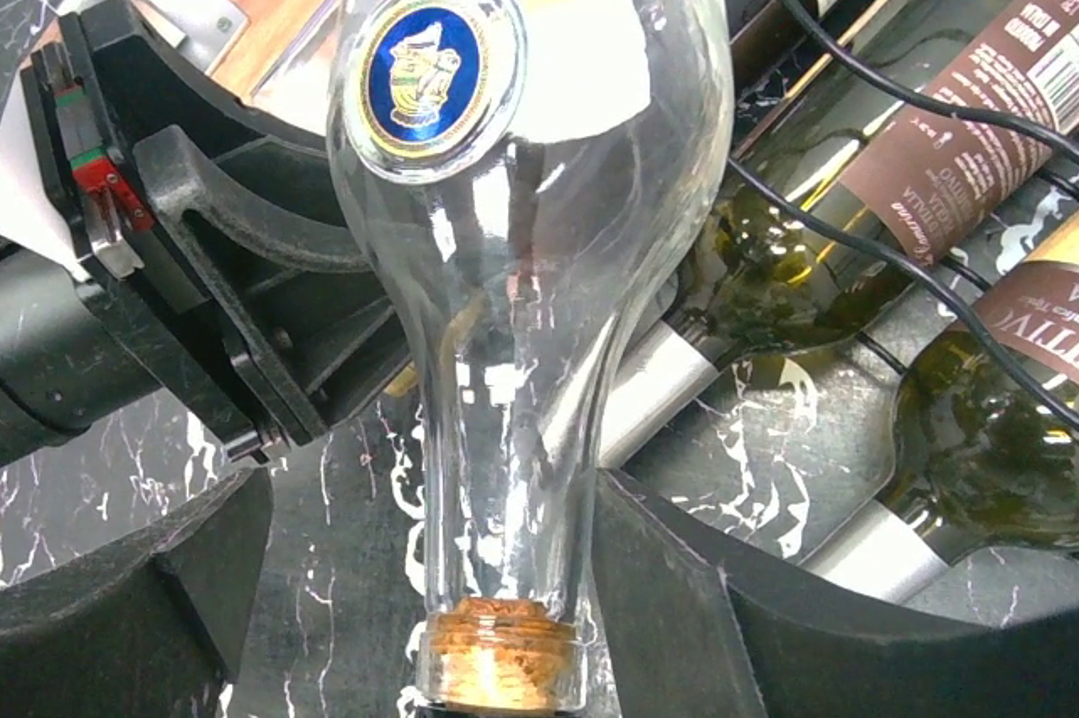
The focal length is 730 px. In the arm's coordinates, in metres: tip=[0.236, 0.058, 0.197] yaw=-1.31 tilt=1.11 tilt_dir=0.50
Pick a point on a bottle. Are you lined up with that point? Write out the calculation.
Bottle: at (1002, 480)
Going straight down, the gripper lands at: (612, 498)
Gap right in the image ~ 0.124 m
Gap up in the image ~ 0.001 m
Image right, in the arm's axes = (cos(yaw), sin(yaw)) = (cos(-1.31), sin(-1.31)) = (0.258, -0.966)
Image up, in the arm's axes = (-sin(yaw), cos(yaw)) = (0.966, 0.258)
Move = gap right * image right + gap up * image up = 0.124 * (0.258, -0.966) + 0.001 * (0.966, 0.258) = (0.033, -0.120) m
Target = tip + move = (0.236, 0.058) + (0.033, -0.120) = (0.269, -0.062) m
Distance to move = sqrt(0.033**2 + (-0.120)**2) = 0.124 m
Lined up (within 0.02 m)? 0.124 >= 0.02, so no
